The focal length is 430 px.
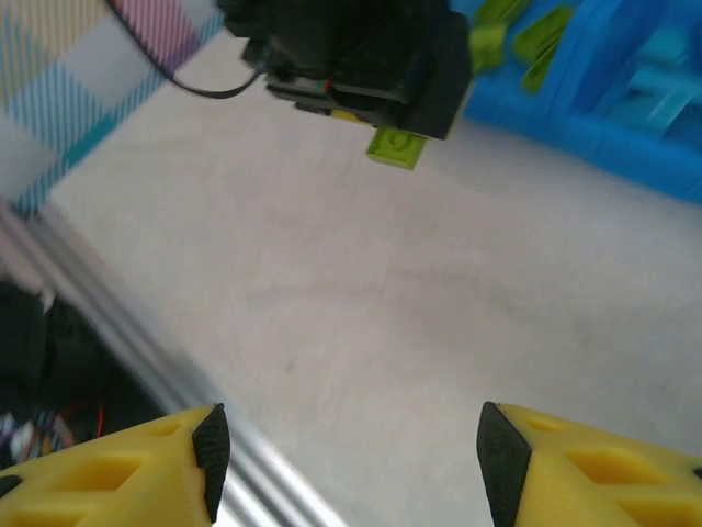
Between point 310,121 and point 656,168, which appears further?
point 310,121

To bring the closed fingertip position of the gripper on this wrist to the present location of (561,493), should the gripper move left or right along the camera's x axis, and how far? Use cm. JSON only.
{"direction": "right", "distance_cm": 2.8}

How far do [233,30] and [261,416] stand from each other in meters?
0.280

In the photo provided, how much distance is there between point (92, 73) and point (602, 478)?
0.670 m

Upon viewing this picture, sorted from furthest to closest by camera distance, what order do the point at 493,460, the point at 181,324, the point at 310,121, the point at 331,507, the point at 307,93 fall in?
the point at 310,121
the point at 181,324
the point at 331,507
the point at 307,93
the point at 493,460

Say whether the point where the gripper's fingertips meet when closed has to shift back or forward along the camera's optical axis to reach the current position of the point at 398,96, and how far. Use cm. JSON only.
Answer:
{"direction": "forward", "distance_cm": 6.9}

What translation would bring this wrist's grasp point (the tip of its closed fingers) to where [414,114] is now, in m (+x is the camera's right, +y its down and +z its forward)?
(0.027, -0.099, 0.090)

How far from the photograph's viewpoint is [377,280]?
37.0 cm

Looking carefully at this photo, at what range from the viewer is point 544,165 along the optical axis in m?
0.377

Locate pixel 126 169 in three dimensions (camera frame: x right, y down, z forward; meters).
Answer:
(-0.262, -0.114, 0.513)

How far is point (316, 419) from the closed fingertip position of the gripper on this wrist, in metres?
0.257

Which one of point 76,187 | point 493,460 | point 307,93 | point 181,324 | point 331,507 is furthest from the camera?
point 76,187

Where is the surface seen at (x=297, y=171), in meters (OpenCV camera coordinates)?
(-0.050, -0.096, 0.444)

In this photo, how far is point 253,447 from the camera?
1.105 ft

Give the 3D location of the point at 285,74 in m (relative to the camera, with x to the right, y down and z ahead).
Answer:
(-0.028, -0.087, 0.197)

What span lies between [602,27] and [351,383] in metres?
0.307

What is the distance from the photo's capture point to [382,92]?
164mm

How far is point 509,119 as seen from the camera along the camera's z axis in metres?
0.359

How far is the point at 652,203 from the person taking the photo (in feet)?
1.113

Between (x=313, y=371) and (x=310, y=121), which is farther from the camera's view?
(x=310, y=121)

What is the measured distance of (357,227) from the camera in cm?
39.8

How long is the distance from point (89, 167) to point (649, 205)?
1.960ft

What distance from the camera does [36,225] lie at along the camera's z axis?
51.5 centimetres

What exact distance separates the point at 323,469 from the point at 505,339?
0.166 m

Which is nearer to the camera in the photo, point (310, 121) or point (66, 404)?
point (66, 404)

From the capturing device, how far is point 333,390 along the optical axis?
0.340m

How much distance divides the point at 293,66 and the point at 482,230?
23.3 cm
